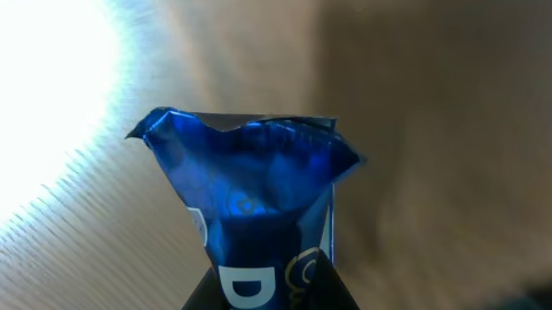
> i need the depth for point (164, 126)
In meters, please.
0.054
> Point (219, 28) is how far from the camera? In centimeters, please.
12.8
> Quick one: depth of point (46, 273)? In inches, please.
6.6
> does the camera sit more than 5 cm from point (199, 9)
Yes
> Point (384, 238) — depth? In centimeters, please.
17.9
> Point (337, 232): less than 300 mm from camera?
Yes
